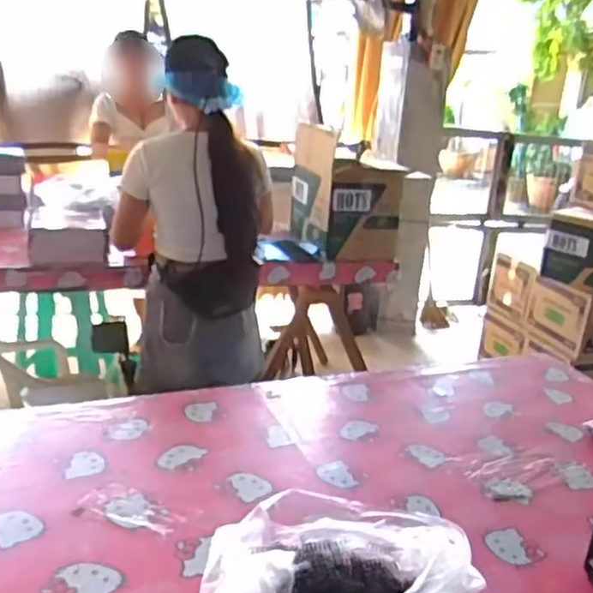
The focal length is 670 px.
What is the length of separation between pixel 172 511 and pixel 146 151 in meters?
1.088

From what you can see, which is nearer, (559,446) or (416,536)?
(416,536)

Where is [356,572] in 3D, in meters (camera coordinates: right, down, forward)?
(0.073, 0.341, 0.795)

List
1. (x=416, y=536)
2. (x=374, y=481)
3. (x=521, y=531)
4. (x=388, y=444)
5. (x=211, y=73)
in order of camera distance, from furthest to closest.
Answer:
1. (x=211, y=73)
2. (x=388, y=444)
3. (x=374, y=481)
4. (x=521, y=531)
5. (x=416, y=536)

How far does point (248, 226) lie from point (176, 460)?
92.4 centimetres

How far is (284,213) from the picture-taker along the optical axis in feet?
8.932

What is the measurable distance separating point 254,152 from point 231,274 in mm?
333

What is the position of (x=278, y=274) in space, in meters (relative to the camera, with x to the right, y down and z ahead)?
(-0.058, -0.070, 2.326)

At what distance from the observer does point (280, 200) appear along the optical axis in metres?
2.730

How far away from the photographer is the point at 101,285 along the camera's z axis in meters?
2.089

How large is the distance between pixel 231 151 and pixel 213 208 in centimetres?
15.5

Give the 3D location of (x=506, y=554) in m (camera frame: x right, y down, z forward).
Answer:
(0.293, 0.360, 0.881)

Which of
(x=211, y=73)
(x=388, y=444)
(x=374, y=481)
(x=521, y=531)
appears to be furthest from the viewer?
(x=211, y=73)

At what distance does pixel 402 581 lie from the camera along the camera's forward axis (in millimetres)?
810

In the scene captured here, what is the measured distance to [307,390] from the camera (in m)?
1.344

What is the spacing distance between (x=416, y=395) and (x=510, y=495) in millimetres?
368

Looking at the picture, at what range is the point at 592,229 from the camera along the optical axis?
8.723 feet

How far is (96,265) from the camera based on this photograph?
212.6cm

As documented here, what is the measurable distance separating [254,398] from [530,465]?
1.740ft

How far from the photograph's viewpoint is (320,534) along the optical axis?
0.870m

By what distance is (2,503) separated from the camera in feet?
3.110

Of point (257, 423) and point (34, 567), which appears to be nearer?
point (34, 567)

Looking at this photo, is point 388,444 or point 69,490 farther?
point 388,444
